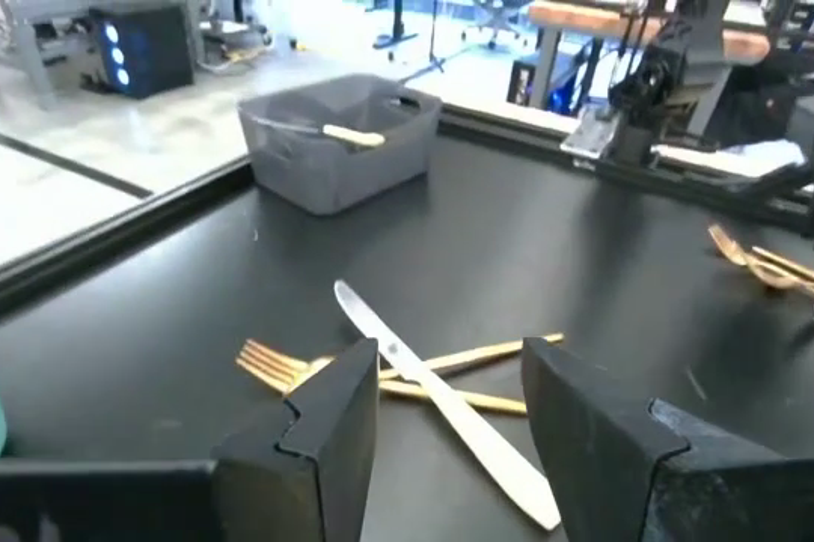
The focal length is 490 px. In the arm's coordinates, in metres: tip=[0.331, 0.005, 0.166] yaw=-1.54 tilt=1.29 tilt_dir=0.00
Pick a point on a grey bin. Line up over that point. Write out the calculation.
Grey bin: pixel (335, 143)
Going straight down, the gripper lands: below the image
Offset right in the image ≈ -0.067 m
Offset up in the image ≈ 0.352 m
Image right, in the arm's axes = (cos(yaw), sin(yaw)) = (cos(-1.54), sin(-1.54)) = (0.031, -1.000)
Image up, in the arm's axes = (-sin(yaw), cos(yaw)) = (1.000, 0.031)
Move = offset right × image right + offset up × image up = -0.067 × (0.031, -1.000) + 0.352 × (1.000, 0.031) = (0.350, 0.078) m
Goal = tip + move = (0.331, 0.005) + (0.350, 0.078) = (0.681, 0.083) m
Length of the move = √(0.350² + 0.078²) = 0.359 m
Lined up before the move (within 0.02 m)? 0.359 ≥ 0.02, so no
